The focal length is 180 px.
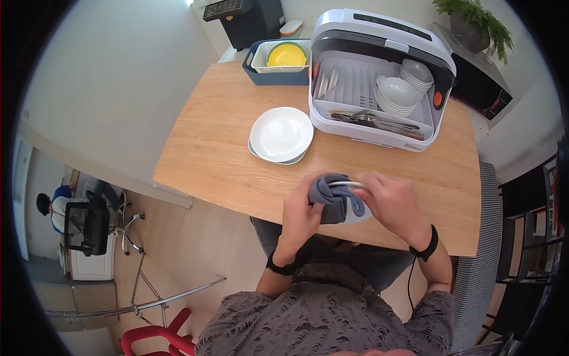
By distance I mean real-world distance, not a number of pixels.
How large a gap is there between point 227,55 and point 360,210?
110.1cm

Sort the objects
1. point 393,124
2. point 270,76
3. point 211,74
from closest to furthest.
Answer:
point 393,124 < point 270,76 < point 211,74

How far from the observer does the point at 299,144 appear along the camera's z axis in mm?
483

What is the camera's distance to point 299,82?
532 millimetres

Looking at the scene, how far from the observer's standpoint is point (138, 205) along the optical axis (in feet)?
5.178

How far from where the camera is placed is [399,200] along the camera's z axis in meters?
0.229

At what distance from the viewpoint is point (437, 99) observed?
352 millimetres

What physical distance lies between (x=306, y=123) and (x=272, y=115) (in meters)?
0.104

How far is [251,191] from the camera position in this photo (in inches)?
19.13

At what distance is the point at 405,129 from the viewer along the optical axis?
1.353ft

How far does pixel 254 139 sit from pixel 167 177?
0.369m

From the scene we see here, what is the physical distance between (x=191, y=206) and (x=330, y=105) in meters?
1.379

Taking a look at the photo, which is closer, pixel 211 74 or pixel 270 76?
pixel 270 76

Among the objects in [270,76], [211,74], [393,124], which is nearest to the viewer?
[393,124]

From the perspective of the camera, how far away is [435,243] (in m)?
0.237

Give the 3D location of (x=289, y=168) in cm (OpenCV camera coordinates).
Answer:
(-0.6, -3.3, 48.9)

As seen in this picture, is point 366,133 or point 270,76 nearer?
point 366,133

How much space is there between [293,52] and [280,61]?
56 mm

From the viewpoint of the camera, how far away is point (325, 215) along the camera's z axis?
333 millimetres

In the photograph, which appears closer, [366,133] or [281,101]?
[366,133]

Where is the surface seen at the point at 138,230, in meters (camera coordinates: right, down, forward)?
(-1.707, 0.551, 1.441)

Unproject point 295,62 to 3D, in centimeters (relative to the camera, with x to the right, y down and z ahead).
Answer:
(1.4, -40.4, 52.6)

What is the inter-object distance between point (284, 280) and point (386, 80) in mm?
565
